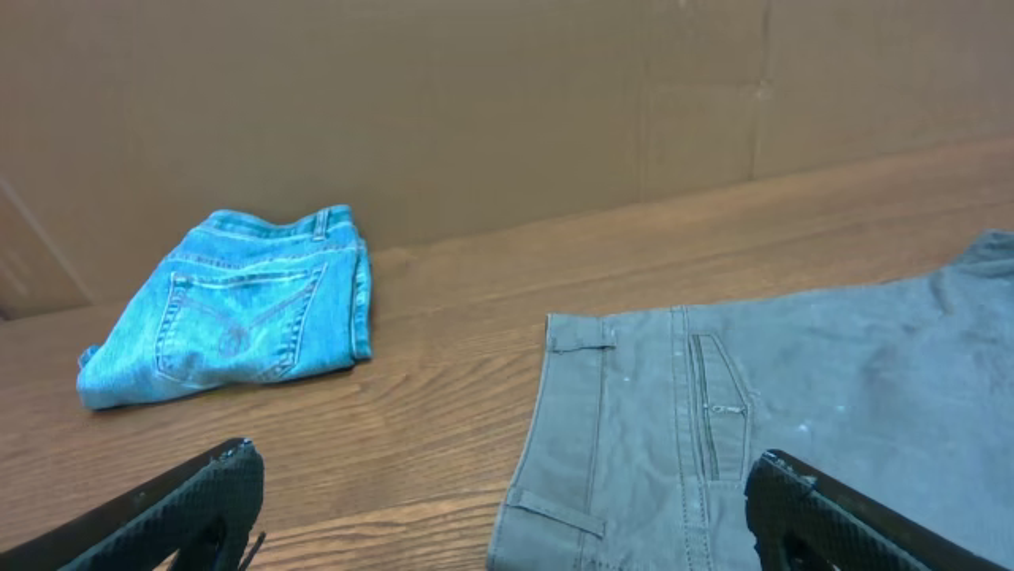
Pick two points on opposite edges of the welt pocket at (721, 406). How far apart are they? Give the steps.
Actual size ≈ 3.5 cm
Opposite edges: (692, 408), (748, 405)
Apparent size = √((748 − 692)² + (408 − 405)²) = 56 px
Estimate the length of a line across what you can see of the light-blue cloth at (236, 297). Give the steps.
Actual size ≈ 21.8 cm
Opposite edges: (121, 317), (369, 276)
Apparent size = √((369 − 121)² + (317 − 276)²) = 251 px
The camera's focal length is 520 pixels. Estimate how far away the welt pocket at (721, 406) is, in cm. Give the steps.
Depth = focal length × actual size ÷ apparent size = 520 × 3.5 ÷ 56 = 32.5 cm
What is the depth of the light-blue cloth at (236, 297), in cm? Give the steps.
Depth = focal length × actual size ÷ apparent size = 520 × 21.8 ÷ 251 = 45.2 cm
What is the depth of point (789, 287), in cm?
43.0
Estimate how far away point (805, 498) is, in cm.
7.8
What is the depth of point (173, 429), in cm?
38.8
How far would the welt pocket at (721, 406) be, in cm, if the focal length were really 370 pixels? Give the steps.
Depth = focal length × actual size ÷ apparent size = 370 × 3.5 ÷ 56 = 23.1 cm
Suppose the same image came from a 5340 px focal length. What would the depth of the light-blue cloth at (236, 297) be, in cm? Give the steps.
Depth = focal length × actual size ÷ apparent size = 5340 × 21.8 ÷ 251 = 463.8 cm
